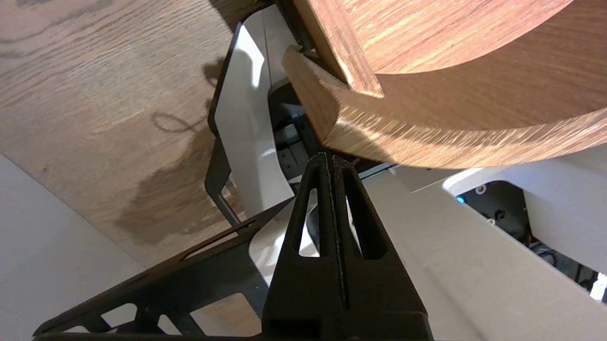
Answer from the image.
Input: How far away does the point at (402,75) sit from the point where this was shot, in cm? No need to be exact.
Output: 22 cm
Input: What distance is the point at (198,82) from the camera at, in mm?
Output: 724 mm
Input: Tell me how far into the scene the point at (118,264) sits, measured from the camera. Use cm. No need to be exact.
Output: 90 cm
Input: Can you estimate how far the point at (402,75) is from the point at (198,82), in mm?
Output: 616 mm
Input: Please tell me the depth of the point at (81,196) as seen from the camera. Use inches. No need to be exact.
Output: 32 in
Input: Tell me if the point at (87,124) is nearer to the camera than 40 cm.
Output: No
